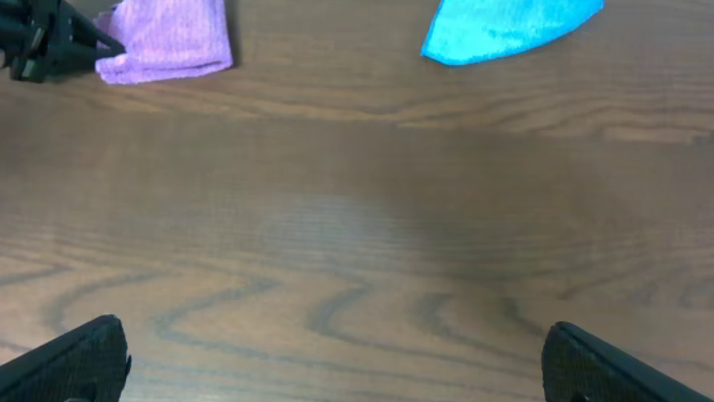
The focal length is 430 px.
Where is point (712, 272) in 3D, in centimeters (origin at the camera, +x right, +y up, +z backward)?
(33.3, -6.7, -42.3)

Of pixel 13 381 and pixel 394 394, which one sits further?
pixel 394 394

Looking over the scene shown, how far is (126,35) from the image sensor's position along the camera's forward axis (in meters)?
0.464

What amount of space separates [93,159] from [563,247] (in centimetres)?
47.8

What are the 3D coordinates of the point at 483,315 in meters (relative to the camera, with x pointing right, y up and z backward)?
(0.112, -0.101, -0.390)

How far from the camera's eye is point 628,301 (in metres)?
0.406

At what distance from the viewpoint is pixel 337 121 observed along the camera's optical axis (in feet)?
1.531

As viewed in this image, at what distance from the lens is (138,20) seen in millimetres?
470

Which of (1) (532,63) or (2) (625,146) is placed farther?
(1) (532,63)

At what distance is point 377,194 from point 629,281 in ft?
0.812

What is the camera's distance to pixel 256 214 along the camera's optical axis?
1.362ft

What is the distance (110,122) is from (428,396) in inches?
16.41

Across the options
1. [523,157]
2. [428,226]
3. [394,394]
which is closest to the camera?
[394,394]

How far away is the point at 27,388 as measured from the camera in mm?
64

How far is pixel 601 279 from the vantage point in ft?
1.352

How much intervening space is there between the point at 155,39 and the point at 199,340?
12.88 inches

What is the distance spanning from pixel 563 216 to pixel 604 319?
0.100 metres

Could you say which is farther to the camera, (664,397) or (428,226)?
(428,226)

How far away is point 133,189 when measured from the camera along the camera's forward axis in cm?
41.8

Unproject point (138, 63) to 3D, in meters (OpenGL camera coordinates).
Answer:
(-0.240, 0.152, -0.455)

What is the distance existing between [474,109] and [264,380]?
0.350m

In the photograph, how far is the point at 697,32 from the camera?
0.558m

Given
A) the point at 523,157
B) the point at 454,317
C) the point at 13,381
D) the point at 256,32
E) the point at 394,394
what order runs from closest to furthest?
the point at 13,381 < the point at 394,394 < the point at 454,317 < the point at 523,157 < the point at 256,32
